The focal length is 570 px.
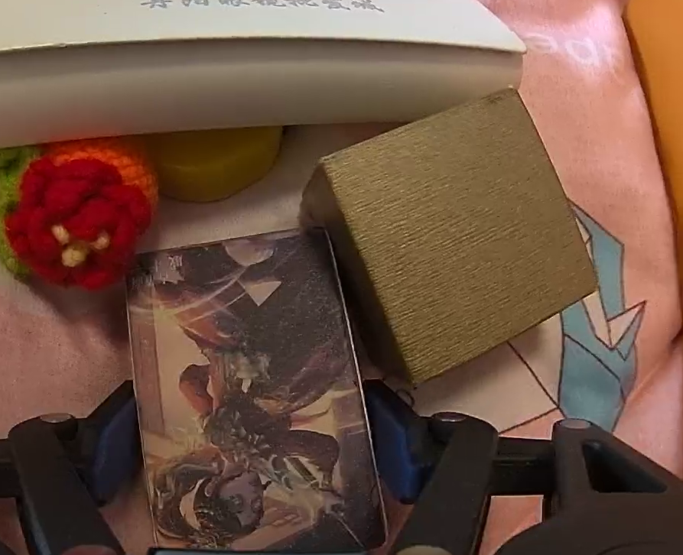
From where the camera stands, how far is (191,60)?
12.5cm

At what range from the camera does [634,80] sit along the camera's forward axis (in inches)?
8.28

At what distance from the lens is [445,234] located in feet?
0.46

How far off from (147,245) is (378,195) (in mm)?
69

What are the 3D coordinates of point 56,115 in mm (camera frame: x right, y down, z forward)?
(-67, -38, 120)

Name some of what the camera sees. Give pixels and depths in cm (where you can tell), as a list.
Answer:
- picture card box [253, 382]: 13.5 cm
- yellow disc [219, 160]: 15.9 cm
- long white glasses box [242, 53]
- gold box [448, 237]: 13.9 cm
- red crocheted flower [73, 218]: 12.3 cm

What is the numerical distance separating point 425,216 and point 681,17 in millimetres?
156

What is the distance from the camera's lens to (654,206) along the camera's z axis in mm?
191

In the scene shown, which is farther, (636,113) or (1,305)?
(636,113)

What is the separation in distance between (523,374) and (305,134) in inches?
4.04

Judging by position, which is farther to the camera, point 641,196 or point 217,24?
point 641,196

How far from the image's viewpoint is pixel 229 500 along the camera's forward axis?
0.404 ft

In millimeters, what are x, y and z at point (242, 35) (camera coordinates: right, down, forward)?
(-22, -58, 127)

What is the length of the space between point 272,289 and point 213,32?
0.220 feet

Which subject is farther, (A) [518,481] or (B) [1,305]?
(B) [1,305]

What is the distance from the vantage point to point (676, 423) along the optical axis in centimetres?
17.4

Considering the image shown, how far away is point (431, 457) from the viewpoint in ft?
0.35

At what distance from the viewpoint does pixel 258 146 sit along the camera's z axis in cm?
16.4
